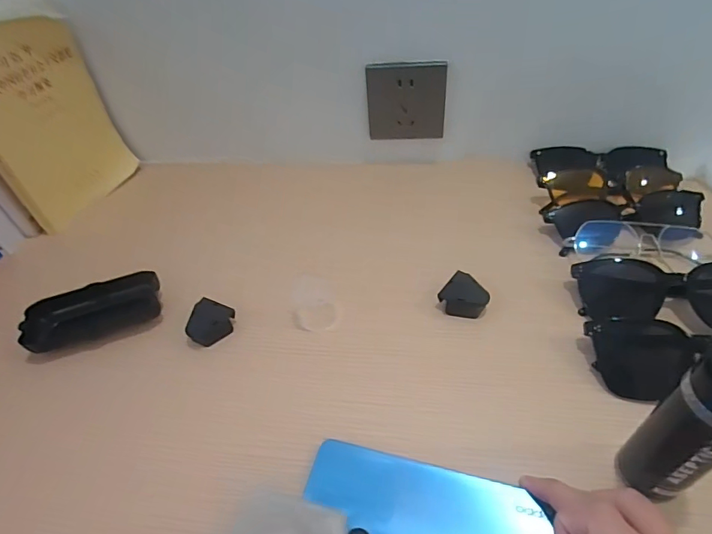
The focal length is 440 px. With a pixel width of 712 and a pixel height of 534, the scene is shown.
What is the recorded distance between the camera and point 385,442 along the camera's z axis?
1.036 feet

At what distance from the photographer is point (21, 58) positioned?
428 millimetres

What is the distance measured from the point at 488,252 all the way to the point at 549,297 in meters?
0.070

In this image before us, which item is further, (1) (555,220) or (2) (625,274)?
(1) (555,220)

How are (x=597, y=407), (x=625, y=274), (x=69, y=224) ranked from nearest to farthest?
(x=597, y=407), (x=625, y=274), (x=69, y=224)

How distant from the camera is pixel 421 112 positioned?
1.615 feet

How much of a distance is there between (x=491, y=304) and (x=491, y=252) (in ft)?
0.205

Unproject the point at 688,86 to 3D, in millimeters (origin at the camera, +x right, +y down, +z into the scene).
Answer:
(538, -292, 714)

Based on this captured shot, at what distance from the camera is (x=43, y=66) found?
45.0 cm

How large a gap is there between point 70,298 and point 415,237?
1.069ft

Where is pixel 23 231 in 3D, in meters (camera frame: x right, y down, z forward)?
(-0.363, -0.039, 0.481)

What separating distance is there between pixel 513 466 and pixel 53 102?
553 millimetres

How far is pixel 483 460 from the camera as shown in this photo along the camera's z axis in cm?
30.3

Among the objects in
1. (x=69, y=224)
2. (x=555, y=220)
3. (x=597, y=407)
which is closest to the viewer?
(x=597, y=407)

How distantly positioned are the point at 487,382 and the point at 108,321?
33.1 centimetres

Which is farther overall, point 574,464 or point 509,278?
point 509,278

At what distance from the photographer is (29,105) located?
1.460 ft

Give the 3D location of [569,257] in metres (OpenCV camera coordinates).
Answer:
(0.199, -0.009, 0.413)

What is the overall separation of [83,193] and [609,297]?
55.9 cm

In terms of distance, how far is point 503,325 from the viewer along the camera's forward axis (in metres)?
0.366

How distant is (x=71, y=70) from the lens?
476 millimetres

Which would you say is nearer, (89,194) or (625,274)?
(625,274)

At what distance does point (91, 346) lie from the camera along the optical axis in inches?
15.02
